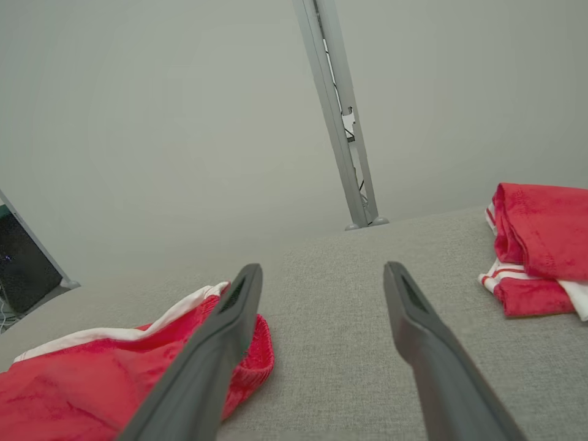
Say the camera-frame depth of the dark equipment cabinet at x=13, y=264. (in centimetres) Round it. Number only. 163
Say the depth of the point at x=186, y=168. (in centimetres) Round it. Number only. 78
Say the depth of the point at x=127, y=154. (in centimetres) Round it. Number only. 80
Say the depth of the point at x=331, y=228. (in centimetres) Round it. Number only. 77
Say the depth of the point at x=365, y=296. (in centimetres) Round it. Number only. 28
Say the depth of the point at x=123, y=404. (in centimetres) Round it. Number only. 21
